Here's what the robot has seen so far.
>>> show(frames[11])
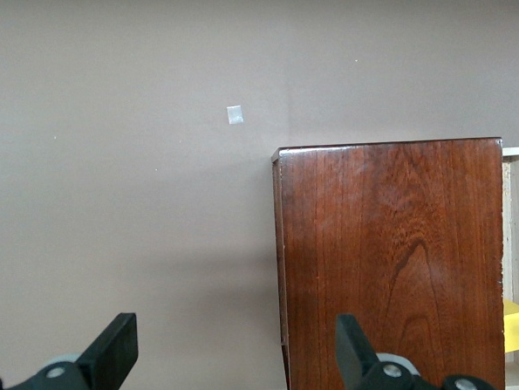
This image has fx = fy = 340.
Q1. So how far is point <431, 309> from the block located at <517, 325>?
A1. 14.5 centimeters.

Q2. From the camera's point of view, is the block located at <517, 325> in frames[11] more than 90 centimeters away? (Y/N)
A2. N.

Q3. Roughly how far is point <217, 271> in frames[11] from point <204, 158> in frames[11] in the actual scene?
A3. 19.9 centimeters.

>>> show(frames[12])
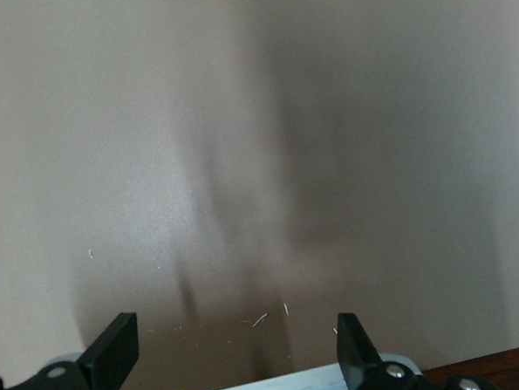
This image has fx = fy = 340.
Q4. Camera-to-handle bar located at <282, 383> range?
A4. 18.8 centimeters.

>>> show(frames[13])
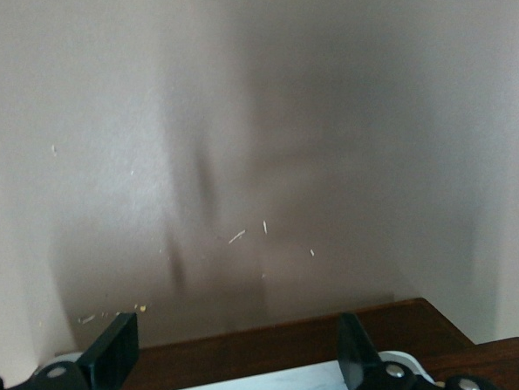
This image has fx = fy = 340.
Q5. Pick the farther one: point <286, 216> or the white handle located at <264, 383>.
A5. Point <286, 216>.

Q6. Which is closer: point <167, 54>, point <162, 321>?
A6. Point <167, 54>.

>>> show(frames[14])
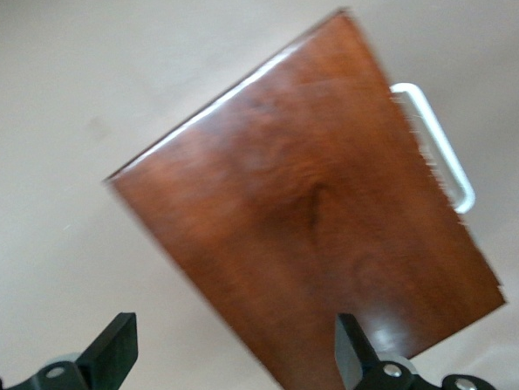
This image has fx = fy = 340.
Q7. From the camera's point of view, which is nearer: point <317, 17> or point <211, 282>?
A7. Point <211, 282>.

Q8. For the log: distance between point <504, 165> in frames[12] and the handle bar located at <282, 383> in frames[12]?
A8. 24.8 centimeters.

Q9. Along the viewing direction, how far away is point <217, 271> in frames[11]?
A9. 59.8 centimeters.

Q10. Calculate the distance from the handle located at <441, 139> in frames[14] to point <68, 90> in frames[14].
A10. 55.8 centimeters.

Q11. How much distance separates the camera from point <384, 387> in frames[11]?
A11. 9.6 centimeters.

